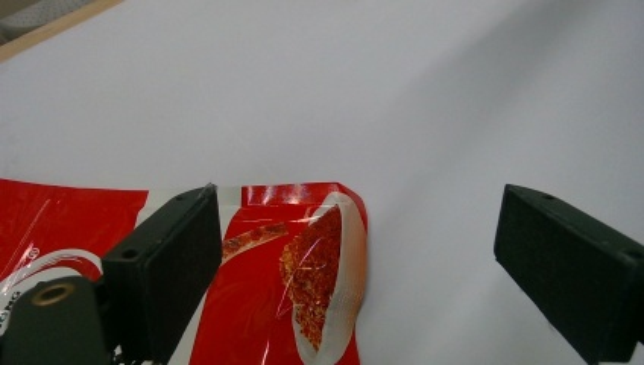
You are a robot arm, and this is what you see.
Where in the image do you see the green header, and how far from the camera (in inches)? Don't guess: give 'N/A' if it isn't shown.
N/A
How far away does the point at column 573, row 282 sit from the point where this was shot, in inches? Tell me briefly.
Maybe 2.6 inches.
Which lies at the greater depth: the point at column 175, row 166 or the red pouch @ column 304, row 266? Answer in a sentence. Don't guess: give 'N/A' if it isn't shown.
The more distant is the point at column 175, row 166.
